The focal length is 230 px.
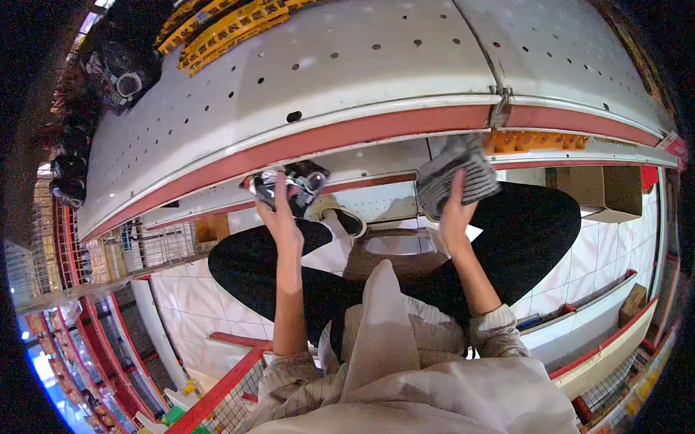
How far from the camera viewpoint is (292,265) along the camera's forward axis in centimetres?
34.7

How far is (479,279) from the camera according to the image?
1.009ft

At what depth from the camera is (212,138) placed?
12.6 centimetres

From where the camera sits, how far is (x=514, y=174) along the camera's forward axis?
2.134ft

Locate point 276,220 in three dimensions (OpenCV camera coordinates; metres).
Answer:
(-0.110, 0.005, 0.338)

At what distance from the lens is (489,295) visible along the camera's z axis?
0.308 meters

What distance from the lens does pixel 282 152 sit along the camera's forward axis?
0.139 metres

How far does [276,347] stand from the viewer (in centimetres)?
33.1

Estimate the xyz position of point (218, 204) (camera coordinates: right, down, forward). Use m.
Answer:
(-0.308, -0.032, 0.475)

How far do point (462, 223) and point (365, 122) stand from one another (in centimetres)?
23.3

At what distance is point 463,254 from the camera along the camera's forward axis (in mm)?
311

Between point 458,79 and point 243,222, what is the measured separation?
0.978 metres

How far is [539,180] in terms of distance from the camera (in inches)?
24.18

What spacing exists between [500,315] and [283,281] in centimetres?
37.8

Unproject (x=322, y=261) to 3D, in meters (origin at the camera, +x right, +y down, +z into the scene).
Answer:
(-0.114, 0.204, 1.021)

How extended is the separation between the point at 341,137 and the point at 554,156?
1.500 ft

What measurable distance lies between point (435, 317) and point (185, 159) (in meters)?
0.439
